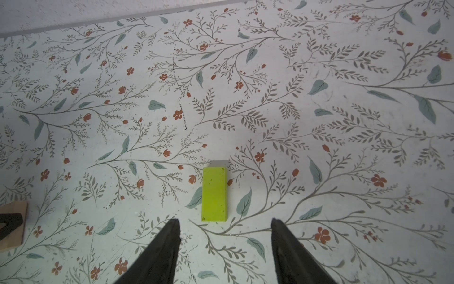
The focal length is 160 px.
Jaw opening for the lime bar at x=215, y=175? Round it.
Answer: 3 cm.
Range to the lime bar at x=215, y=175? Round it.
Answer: 20 cm.
